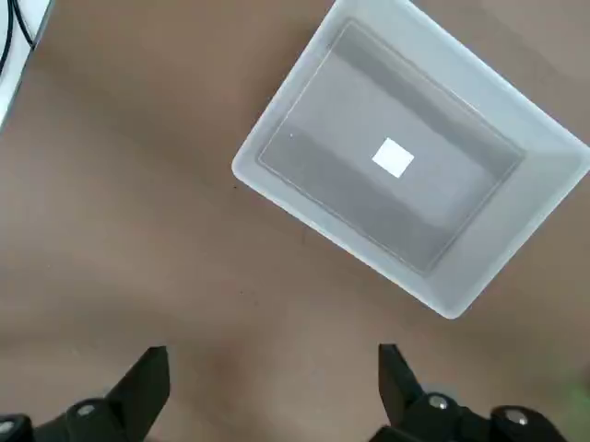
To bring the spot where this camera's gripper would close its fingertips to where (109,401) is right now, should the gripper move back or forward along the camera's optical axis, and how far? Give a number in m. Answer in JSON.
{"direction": "back", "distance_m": 0.050}

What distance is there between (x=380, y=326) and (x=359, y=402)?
14.0 cm

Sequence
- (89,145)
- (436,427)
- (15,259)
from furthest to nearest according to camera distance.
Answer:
(15,259) → (89,145) → (436,427)

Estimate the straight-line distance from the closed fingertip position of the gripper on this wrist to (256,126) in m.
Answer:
0.263

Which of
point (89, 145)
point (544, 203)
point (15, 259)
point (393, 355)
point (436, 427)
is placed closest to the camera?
point (436, 427)

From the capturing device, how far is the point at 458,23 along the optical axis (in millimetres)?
433

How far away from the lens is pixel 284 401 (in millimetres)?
571

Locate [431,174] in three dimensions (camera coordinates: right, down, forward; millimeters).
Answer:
(182, -65, 478)

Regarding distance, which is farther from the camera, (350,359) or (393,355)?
(350,359)

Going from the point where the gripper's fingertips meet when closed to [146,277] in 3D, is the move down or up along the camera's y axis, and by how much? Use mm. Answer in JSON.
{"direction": "down", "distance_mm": 26}

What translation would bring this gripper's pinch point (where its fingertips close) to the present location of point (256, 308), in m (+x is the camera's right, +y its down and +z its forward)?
(-0.050, 0.073, 0.375)

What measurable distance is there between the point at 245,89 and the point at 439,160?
27.0cm

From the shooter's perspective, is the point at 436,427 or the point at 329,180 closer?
the point at 436,427

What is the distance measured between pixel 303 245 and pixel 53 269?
367mm

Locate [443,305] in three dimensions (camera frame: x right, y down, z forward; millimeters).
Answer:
(182, 102, 438)

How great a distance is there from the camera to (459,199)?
1.595 ft

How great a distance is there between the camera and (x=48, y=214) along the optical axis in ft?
1.633

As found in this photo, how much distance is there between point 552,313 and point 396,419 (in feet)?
1.814

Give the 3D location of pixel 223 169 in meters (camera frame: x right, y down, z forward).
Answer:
(-0.098, -0.071, 0.481)

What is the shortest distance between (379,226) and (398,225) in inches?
1.06

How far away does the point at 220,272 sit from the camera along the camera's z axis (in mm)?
517

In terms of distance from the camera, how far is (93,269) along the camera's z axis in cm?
51.8

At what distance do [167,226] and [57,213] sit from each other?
155 mm

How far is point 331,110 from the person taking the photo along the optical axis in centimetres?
45.9

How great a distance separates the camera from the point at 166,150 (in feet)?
1.557

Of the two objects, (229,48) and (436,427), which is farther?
(229,48)

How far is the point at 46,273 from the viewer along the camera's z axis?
0.520 metres
